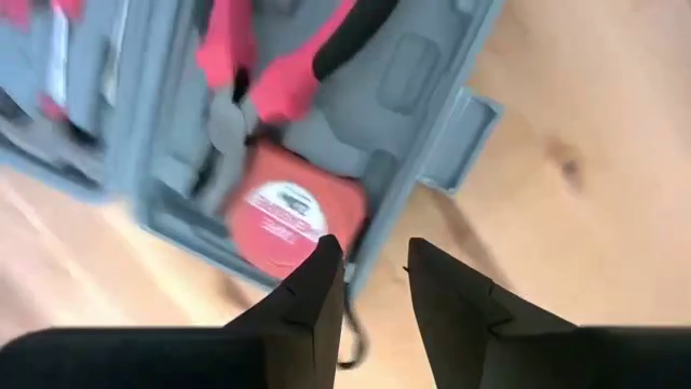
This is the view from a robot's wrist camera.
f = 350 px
[request] From the wrist camera's view, if the gripper slides left, is it moving toward or away from the red handle located at (x=227, y=49)?
[reply] toward
[request] With the gripper at the image centre, which of its sides is less likely to bump the red handle located at (x=227, y=49), left or right?
[reply] right
